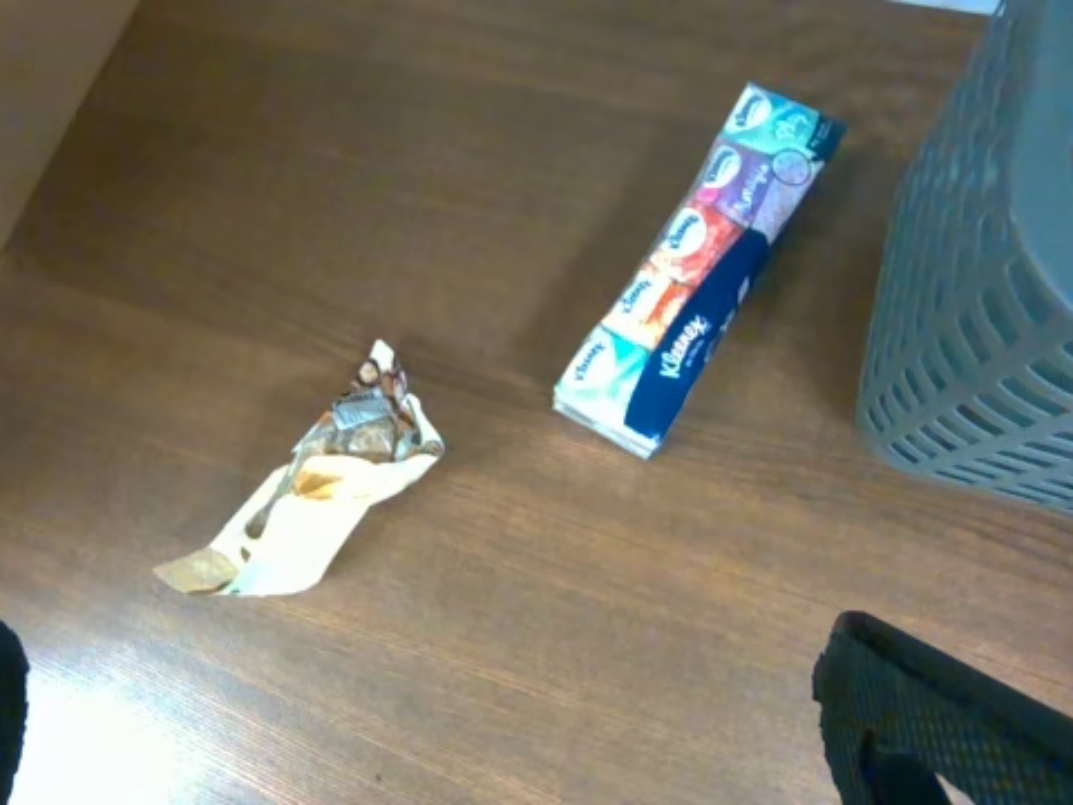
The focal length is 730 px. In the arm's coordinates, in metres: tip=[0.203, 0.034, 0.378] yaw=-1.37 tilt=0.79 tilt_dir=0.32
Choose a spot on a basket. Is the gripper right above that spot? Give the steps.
Basket: pixel (1013, 405)
Where the gripper would land: (527, 654)
Gap right in the image ~ 0.207 m
Gap up in the image ~ 0.098 m
Image right, in the arm's axes = (cos(yaw), sin(yaw)) = (cos(-1.37), sin(-1.37)) = (0.199, -0.980)
Image up, in the arm's axes = (-sin(yaw), cos(yaw)) = (0.980, 0.199)
Move = gap right * image right + gap up * image up = 0.207 * (0.199, -0.980) + 0.098 * (0.980, 0.199) = (0.137, -0.183) m
New position = tip + move = (0.203, 0.034) + (0.137, -0.183) = (0.340, -0.149) m
Distance to move = sqrt(0.137**2 + (-0.183)**2) = 0.229 m
Lined up (within 0.02 m)? 0.229 >= 0.02, so no
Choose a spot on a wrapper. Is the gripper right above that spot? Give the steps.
Wrapper: pixel (372, 446)
Where the gripper would land: (527, 654)
Gap right in the image ~ -0.090 m
Gap up in the image ~ 0.122 m
Image right, in the arm's axes = (cos(yaw), sin(yaw)) = (cos(-1.37), sin(-1.37)) = (0.199, -0.980)
Image up, in the arm's axes = (-sin(yaw), cos(yaw)) = (0.980, 0.199)
Move = gap right * image right + gap up * image up = -0.090 * (0.199, -0.980) + 0.122 * (0.980, 0.199) = (0.102, 0.112) m
New position = tip + move = (0.203, 0.034) + (0.102, 0.112) = (0.305, 0.146) m
Distance to move = sqrt(0.102**2 + 0.112**2) = 0.151 m
Lined up (within 0.02 m)? 0.151 >= 0.02, so no
